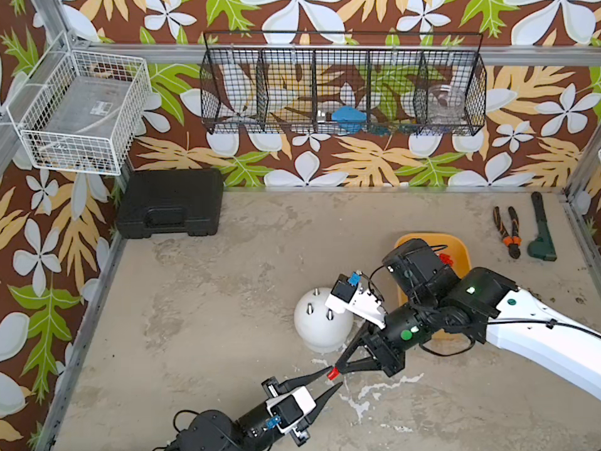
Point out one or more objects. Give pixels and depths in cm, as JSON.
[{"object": "black plastic tool case", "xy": [175, 201], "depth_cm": 120.6}, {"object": "orange handled pliers", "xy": [513, 242], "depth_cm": 110.7}, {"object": "green pipe wrench", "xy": [542, 247], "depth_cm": 110.2}]
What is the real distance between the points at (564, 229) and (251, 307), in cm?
79.3
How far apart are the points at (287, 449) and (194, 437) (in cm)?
29.5
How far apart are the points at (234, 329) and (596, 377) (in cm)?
69.7
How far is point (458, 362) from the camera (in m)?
0.929
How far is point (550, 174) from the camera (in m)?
1.230
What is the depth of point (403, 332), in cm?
63.6
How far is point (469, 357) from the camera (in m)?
0.938
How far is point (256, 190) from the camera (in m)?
1.273
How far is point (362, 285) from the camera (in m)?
0.669
